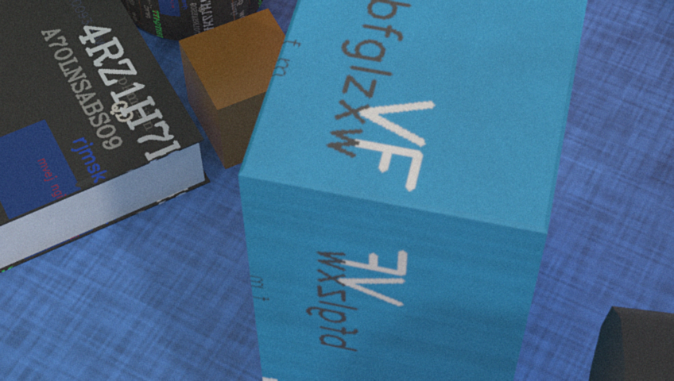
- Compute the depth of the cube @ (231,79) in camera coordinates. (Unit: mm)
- 555 millimetres
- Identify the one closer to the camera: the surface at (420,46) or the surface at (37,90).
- the surface at (420,46)
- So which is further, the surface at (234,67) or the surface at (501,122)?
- the surface at (234,67)
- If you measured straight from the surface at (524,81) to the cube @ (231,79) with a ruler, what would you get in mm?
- 320 millimetres
